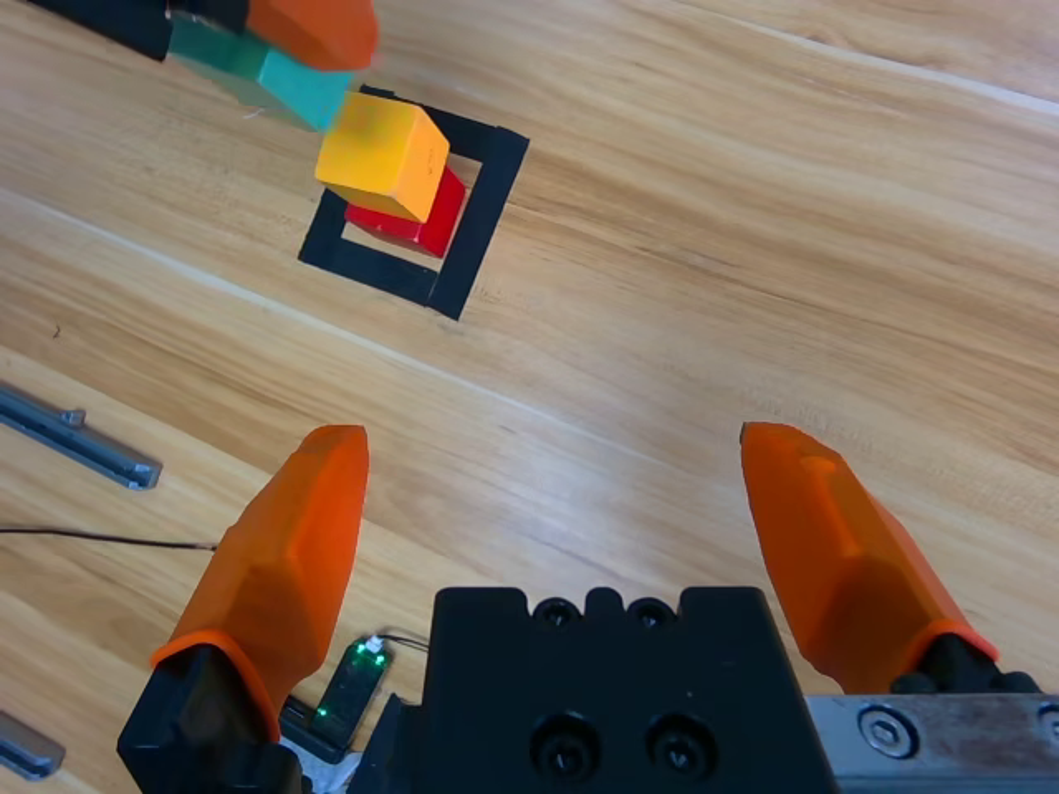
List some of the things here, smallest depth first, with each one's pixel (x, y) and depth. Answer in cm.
1. metal rail: [1005, 743]; 7.0 cm
2. yellow cube: [388, 156]; 26.4 cm
3. red cube: [432, 237]; 32.8 cm
4. black square frame: [500, 153]; 34.2 cm
5. metal rail: [65, 432]; 37.8 cm

